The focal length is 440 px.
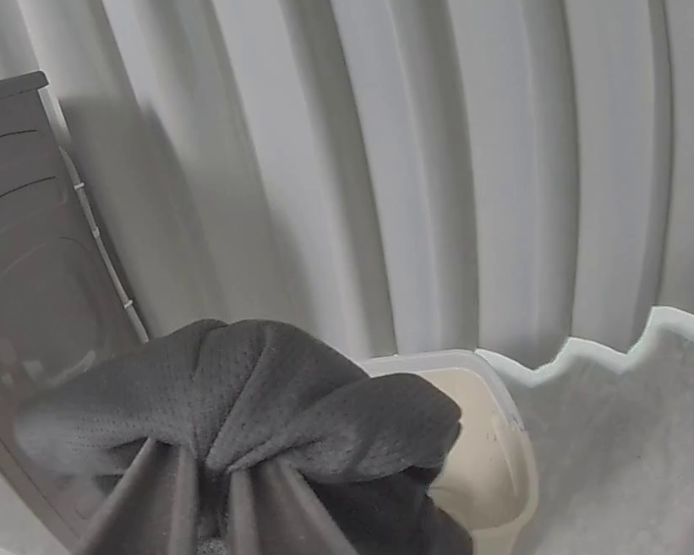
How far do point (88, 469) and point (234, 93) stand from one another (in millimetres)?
786

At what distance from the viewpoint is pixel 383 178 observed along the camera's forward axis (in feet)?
2.646

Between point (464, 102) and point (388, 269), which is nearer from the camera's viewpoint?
point (464, 102)

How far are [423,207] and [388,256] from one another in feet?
0.473

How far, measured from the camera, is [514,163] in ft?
2.504

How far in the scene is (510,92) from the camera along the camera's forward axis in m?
0.698

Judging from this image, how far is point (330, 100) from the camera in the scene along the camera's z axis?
0.711m

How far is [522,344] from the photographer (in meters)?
0.965

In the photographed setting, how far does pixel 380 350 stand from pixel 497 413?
48.3cm

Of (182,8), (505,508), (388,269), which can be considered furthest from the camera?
(388,269)

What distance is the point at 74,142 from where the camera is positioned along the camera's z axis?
0.700 metres

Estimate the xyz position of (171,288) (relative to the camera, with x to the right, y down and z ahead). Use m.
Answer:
(-0.386, 0.034, 0.936)

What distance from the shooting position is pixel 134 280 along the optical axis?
87.0cm

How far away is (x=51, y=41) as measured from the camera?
610mm

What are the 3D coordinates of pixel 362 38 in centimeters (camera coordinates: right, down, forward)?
(4.3, -38.5, 66.5)

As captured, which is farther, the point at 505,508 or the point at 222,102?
the point at 222,102

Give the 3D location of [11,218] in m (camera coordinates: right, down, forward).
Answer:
(-0.466, -0.067, 0.495)

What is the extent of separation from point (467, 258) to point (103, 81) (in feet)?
2.599

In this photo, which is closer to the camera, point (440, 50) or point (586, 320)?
point (440, 50)

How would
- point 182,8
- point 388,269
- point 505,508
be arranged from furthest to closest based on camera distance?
point 388,269 > point 182,8 > point 505,508

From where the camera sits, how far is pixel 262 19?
63.0cm

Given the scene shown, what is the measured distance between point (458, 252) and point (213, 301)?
508 millimetres

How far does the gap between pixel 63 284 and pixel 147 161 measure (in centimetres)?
33.6
